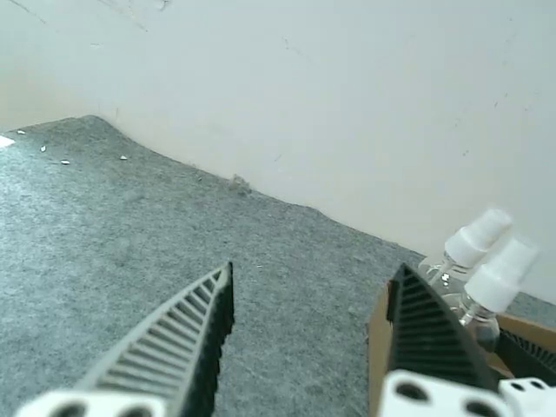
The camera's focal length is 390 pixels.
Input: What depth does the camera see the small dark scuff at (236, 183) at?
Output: 50.1 cm
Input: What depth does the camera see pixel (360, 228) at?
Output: 49.5 cm
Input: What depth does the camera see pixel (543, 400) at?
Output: 16.6 cm
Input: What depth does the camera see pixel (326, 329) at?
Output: 32.8 cm
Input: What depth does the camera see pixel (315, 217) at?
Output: 48.8 cm
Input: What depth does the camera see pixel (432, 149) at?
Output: 43.0 cm
